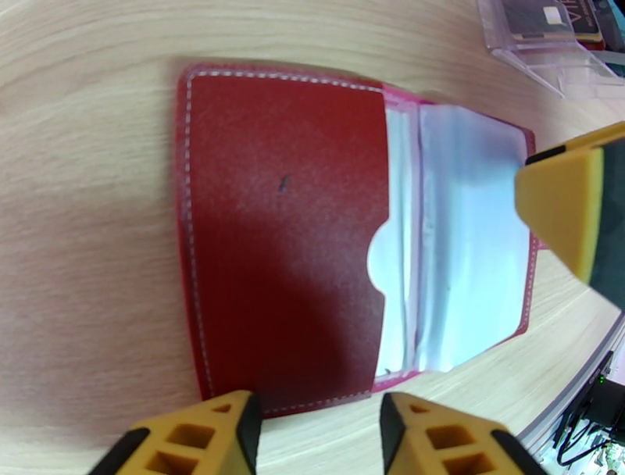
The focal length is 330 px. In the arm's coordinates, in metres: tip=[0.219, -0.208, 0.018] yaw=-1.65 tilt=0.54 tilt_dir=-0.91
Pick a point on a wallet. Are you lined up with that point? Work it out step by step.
Wallet: at (358, 251)
Spot straight below the gripper: (313, 394)
Offset right in the picture ≈ 0.013 m
Offset up in the picture ≈ 0.045 m
Picture right, in the arm's axes = (cos(yaw), sin(yaw)) = (cos(-1.65), sin(-1.65)) = (-0.079, -0.997)
Picture up, in the arm's axes = (-sin(yaw), cos(yaw)) = (0.997, -0.079)
Move = offset right × picture right + offset up × picture up = 0.013 × (-0.079, -0.997) + 0.045 × (0.997, -0.079) = (0.044, -0.017) m
New position = tip + move = (0.219, -0.208) + (0.044, -0.017) = (0.263, -0.225) m
Distance to move = √(0.044² + (-0.017)²) = 0.047 m
Lined up (within 0.02 m)? 0.047 ≥ 0.02, so no
